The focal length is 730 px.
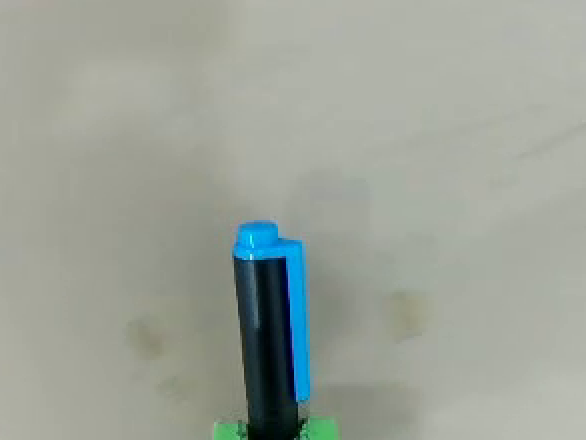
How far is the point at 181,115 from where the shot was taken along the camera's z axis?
14.5 centimetres

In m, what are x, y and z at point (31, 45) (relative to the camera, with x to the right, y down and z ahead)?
(-0.052, -0.036, 0.137)

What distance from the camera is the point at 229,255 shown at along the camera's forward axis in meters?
0.152

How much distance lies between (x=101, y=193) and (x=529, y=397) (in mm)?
113

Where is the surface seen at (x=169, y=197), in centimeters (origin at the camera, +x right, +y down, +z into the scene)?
(-2.5, -0.5, 14.8)

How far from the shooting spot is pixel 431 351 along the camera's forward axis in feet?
0.539

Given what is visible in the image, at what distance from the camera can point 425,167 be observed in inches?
6.07

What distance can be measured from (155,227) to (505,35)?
0.281 ft

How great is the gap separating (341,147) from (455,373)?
6.1cm

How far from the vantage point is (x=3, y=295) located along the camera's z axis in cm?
14.7

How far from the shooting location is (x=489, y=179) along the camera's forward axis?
157mm

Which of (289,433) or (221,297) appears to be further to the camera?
(221,297)

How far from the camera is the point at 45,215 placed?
0.145 meters

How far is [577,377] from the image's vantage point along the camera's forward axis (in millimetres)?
172

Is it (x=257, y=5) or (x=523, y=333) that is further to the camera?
(x=523, y=333)

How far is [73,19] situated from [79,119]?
2.0 centimetres

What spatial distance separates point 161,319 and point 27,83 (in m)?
0.058

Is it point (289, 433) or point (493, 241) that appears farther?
point (493, 241)

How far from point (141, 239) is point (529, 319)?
0.301 feet

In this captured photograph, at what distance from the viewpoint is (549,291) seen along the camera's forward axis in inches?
6.51

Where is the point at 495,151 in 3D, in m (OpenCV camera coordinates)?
(0.044, -0.015, 0.156)
